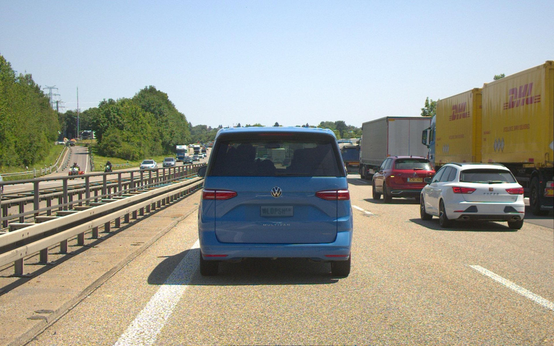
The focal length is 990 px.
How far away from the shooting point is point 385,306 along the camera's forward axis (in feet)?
32.7

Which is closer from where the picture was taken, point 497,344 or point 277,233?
point 497,344

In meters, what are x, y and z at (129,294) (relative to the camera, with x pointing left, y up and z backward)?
(1.57, -1.34, -10.68)

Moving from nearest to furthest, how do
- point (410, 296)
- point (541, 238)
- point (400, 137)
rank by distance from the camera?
point (410, 296)
point (541, 238)
point (400, 137)

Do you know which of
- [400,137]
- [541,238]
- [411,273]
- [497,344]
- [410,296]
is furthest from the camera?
[400,137]

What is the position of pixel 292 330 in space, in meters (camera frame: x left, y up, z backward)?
(-0.15, -1.39, -8.55)

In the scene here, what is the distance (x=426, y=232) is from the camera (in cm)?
1997

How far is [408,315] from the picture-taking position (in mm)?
9527

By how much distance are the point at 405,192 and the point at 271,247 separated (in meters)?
22.0

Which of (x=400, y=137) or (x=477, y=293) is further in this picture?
(x=400, y=137)

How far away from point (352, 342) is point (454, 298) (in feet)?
9.45

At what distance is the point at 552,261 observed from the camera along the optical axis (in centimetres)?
1465

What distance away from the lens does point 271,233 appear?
1137 centimetres

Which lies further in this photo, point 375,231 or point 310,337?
point 375,231

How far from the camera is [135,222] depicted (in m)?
20.6

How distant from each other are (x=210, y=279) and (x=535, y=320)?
4269 mm

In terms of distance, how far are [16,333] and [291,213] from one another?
14.0ft

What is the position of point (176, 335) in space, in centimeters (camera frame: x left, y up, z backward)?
(83, -138, -827)

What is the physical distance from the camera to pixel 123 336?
8.15 m

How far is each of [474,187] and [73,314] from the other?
41.7ft

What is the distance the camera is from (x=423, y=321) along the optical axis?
913 centimetres

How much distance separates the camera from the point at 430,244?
55.9ft

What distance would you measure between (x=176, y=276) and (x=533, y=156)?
17.6 meters
